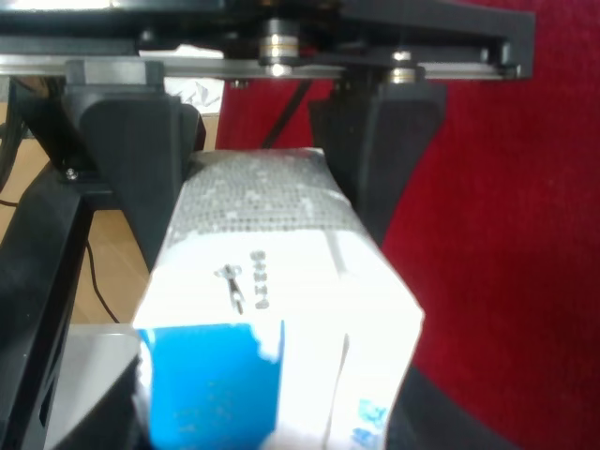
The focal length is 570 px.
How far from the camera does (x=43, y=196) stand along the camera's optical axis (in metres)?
0.389

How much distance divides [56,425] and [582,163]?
44.3 cm

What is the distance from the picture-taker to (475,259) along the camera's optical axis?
381mm

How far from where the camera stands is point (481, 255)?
381 millimetres

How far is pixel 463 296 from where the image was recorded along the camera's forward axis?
14.93 inches

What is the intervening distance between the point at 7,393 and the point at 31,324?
4.7cm

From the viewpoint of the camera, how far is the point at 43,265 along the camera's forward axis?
1.257 ft

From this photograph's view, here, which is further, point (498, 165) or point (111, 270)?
point (111, 270)

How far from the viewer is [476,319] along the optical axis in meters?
0.375

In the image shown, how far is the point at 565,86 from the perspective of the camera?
0.393 meters

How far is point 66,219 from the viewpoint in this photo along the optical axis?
1.262 ft

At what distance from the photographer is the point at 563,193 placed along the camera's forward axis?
1.238ft

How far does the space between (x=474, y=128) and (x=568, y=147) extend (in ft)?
0.200

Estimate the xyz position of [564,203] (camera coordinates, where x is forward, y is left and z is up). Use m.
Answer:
(0.376, -0.168, 0.021)

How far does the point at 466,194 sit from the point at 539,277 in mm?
71

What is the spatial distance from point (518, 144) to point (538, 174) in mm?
24

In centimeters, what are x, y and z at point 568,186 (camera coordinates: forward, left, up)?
(37.8, -17.1, 3.3)

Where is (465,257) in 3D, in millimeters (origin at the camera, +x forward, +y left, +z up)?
(383, -106, -13)

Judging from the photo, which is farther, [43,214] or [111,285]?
[111,285]

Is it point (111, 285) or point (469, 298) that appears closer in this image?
point (469, 298)

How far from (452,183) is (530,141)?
0.188 ft
